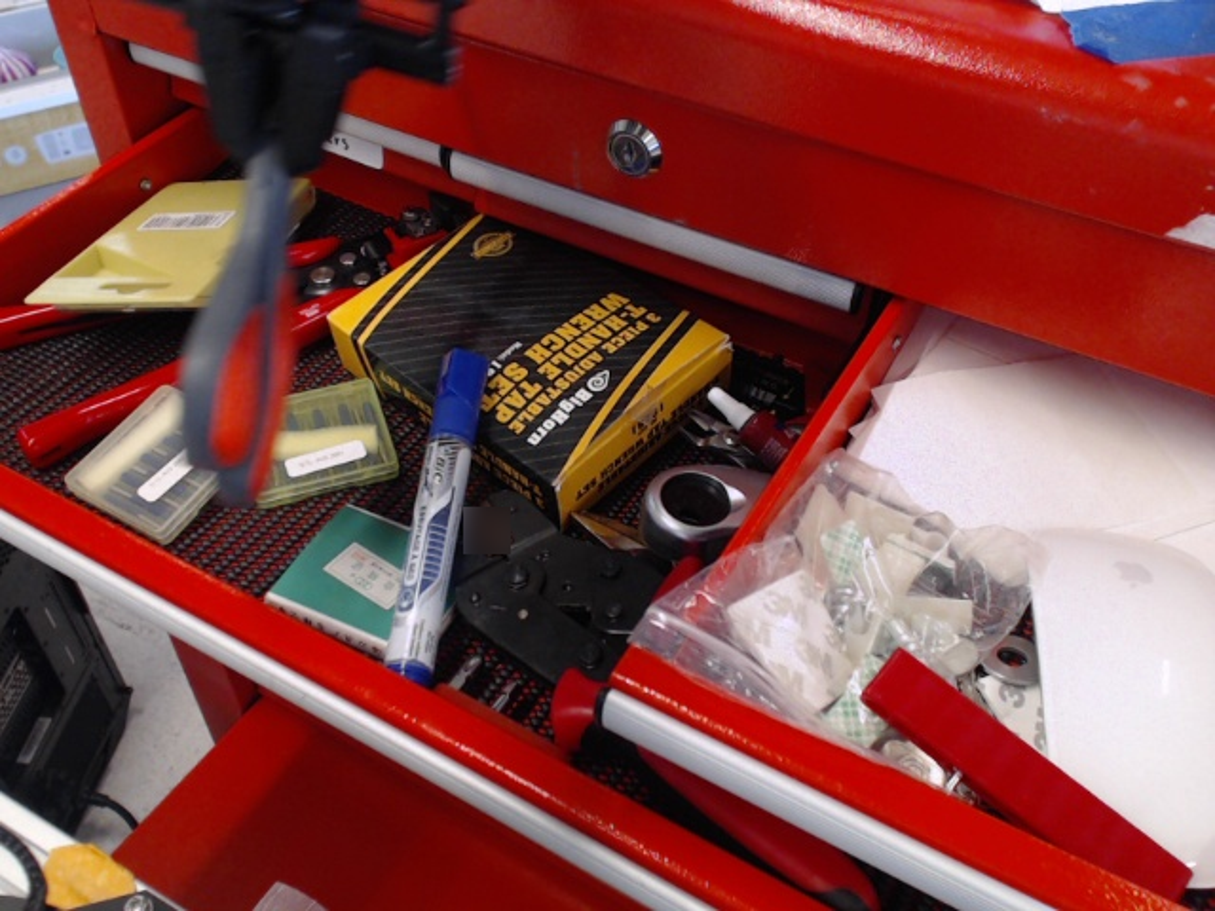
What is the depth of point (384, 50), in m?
0.327
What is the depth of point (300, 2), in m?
0.326
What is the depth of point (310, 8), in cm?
32.5
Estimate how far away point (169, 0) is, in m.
0.322
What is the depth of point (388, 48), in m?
0.327
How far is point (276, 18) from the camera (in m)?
0.323
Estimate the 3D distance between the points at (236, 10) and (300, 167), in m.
0.050
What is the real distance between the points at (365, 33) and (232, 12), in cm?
3.6
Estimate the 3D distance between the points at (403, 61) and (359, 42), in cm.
1.3
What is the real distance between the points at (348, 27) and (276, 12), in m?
0.022
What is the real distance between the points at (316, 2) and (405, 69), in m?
0.031
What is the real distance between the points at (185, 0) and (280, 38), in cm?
2.7
